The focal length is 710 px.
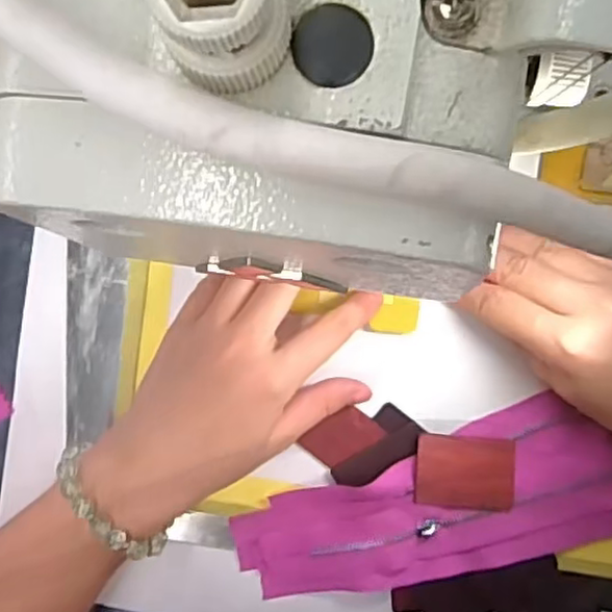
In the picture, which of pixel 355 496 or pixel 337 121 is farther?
pixel 355 496

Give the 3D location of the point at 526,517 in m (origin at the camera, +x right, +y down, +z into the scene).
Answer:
(0.114, 0.110, 0.370)

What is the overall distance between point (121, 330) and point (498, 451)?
20.8 centimetres

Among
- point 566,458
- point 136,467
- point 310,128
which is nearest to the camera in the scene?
point 310,128

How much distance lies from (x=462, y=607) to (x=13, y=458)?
0.258 meters

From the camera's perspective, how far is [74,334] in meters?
0.382

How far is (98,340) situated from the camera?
382 millimetres

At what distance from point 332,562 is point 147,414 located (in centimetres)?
13.2

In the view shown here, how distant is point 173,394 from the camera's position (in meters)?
0.324

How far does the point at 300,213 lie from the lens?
140mm

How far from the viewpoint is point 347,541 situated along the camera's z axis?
1.217 feet

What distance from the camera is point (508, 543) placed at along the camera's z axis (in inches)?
14.56

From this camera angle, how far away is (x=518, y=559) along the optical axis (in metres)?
0.372

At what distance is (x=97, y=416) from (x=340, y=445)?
133 millimetres

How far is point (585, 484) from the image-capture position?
1.198 ft

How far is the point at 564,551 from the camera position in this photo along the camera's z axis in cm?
37.5

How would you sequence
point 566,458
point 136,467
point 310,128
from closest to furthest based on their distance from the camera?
point 310,128, point 136,467, point 566,458

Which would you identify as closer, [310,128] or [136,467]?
[310,128]

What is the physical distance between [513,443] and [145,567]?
21.2 centimetres

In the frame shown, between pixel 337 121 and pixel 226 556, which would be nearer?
pixel 337 121

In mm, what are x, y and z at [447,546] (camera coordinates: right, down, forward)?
(73, 125, 369)

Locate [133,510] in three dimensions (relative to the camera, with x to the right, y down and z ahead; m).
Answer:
(-0.080, 0.095, 0.325)

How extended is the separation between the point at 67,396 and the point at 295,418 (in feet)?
0.428
